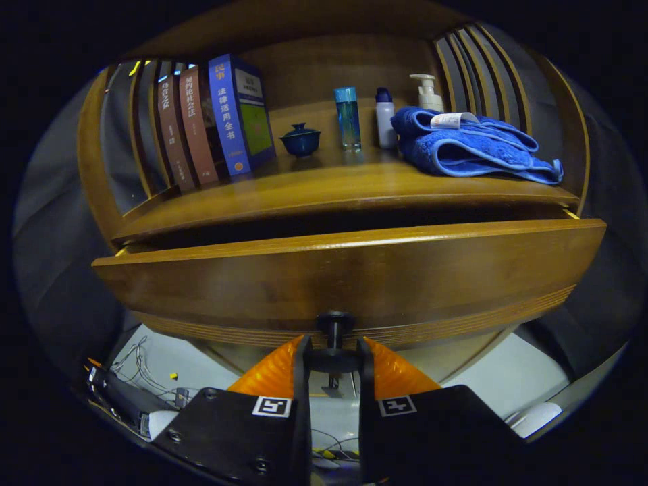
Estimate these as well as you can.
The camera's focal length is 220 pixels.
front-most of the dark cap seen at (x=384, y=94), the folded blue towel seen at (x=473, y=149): folded blue towel
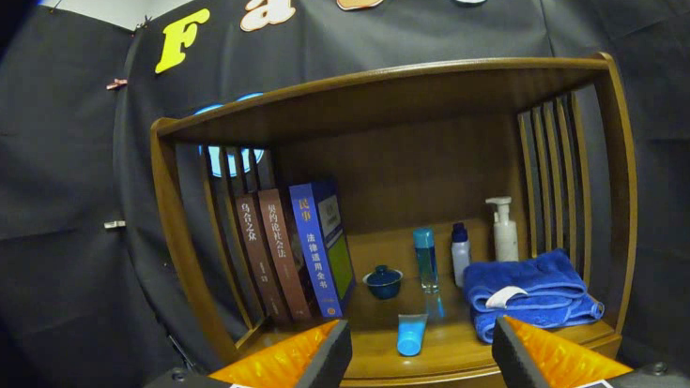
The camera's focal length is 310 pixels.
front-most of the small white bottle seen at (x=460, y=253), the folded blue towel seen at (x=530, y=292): folded blue towel
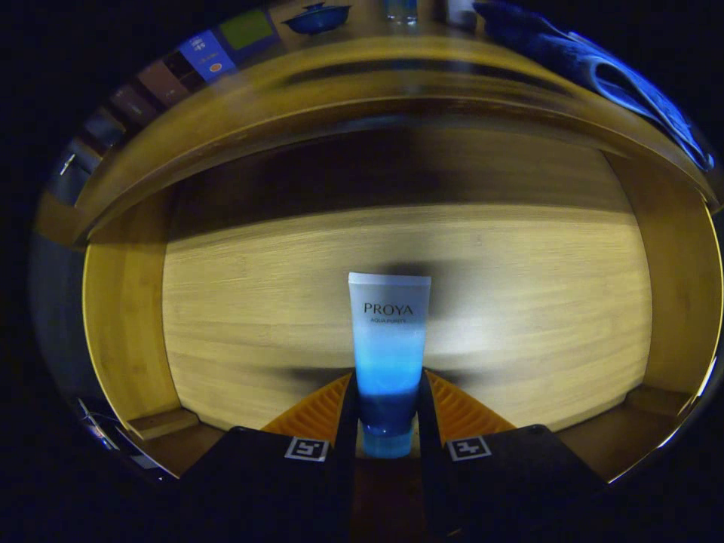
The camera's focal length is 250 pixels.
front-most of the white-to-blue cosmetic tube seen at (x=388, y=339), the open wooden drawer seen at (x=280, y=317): white-to-blue cosmetic tube
